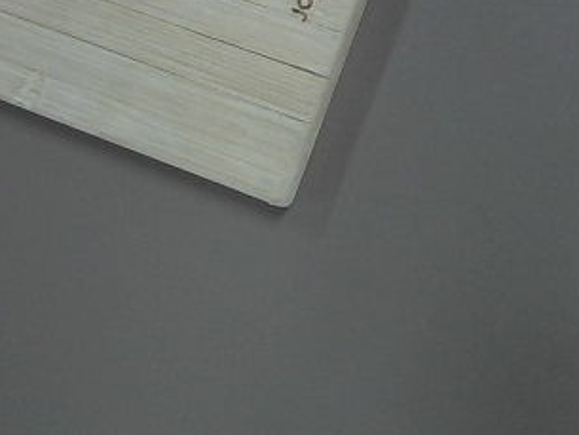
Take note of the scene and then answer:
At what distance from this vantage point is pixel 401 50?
410 mm

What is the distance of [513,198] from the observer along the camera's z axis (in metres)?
0.393

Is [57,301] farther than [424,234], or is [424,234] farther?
[57,301]

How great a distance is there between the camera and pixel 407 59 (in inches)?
16.09

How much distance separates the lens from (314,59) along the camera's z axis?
40.7 centimetres

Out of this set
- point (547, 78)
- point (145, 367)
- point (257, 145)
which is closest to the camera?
point (547, 78)

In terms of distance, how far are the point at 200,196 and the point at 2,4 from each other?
0.466ft

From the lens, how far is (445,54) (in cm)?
40.3

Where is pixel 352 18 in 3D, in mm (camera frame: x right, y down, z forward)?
(29, -93, 404)

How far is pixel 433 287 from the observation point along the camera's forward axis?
1.326ft

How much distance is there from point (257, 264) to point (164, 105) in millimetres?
89

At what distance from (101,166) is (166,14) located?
8.4cm

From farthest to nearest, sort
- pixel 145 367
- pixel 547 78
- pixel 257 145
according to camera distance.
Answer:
pixel 145 367
pixel 257 145
pixel 547 78

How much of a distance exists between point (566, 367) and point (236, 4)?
22.7 cm

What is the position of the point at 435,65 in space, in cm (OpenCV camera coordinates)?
(6.8, -7.1, 40.5)

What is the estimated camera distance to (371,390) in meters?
0.412

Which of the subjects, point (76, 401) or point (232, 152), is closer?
point (232, 152)

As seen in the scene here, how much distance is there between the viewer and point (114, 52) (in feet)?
1.436

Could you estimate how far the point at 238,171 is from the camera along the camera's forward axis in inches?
16.48

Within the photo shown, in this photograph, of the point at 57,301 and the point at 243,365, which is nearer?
the point at 243,365

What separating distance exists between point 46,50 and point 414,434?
0.844 ft

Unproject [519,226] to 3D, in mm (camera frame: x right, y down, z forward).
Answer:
(104, 5, 393)

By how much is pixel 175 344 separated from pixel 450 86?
181 millimetres
